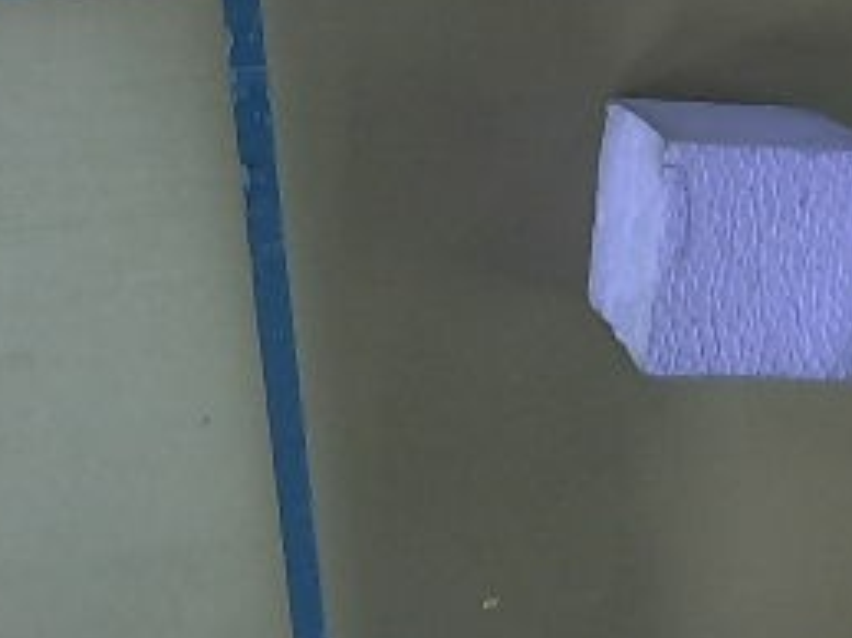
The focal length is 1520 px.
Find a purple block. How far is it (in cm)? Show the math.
Pixel: (735, 225)
Endpoints: (725, 376), (748, 107)
Size in the image = √((748 - 725)² + (376 - 107)²) = 270 px
True size ≈ 7.0 cm
Distance = focal length · true size / size in the image = 1520 · 7.0 / 270 = 39.4 cm
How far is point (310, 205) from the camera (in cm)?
41.6
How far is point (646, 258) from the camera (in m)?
0.37
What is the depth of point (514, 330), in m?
0.43
